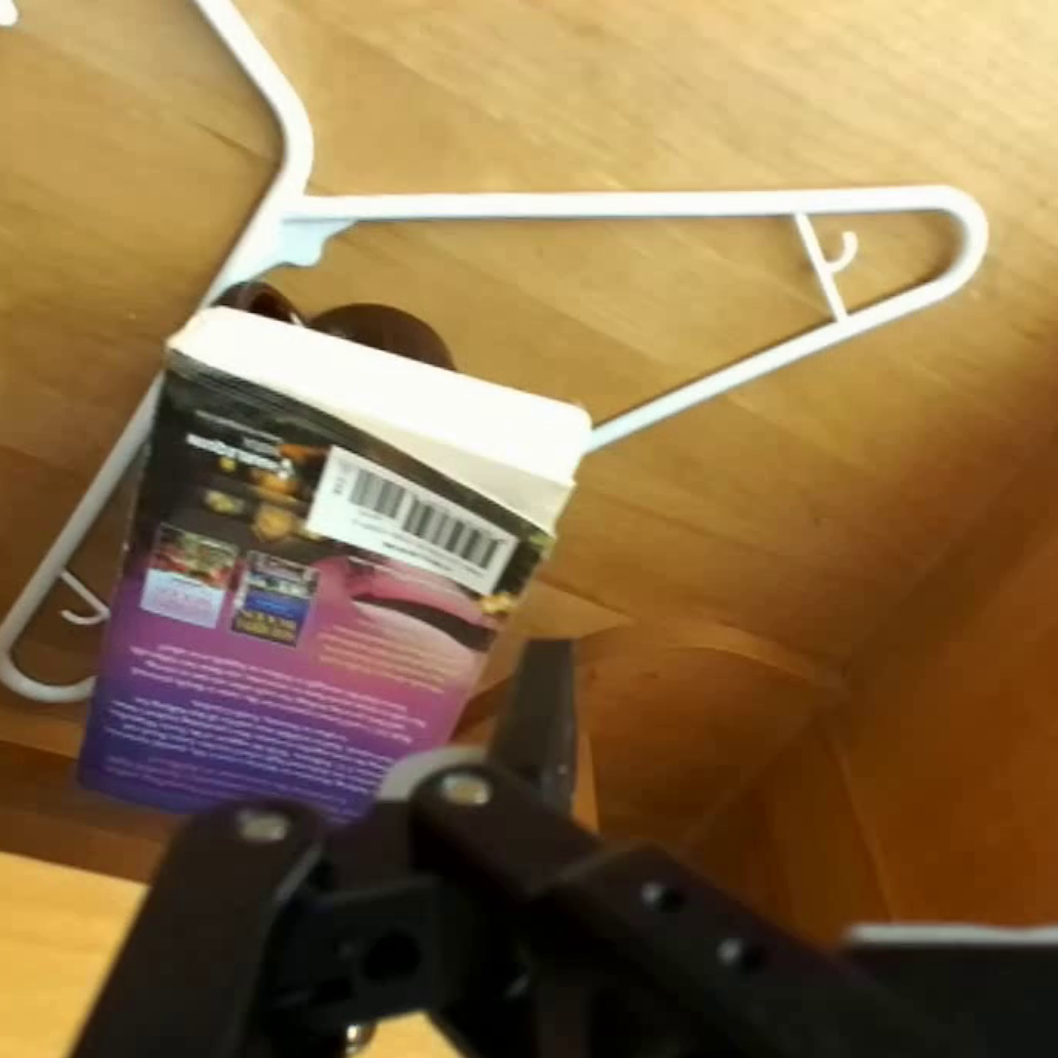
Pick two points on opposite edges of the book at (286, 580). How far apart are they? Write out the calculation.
Actual size ~ 10.0 cm
Opposite edges: (129, 539), (494, 634)
Size in pixels = sqrt((494 - 129)**2 + (634 - 539)**2) = 377 px
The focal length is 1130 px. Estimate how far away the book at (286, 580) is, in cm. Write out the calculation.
Distance from the camera = focal length * actual size / size in pixels = 1130 * 10.0 / 377 = 30.0 cm
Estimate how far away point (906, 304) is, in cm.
41.0
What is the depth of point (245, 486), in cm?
29.1
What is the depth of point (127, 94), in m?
0.336
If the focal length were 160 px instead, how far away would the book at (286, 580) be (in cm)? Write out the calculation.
Distance from the camera = focal length * actual size / size in pixels = 160 * 10.0 / 377 = 4.2 cm
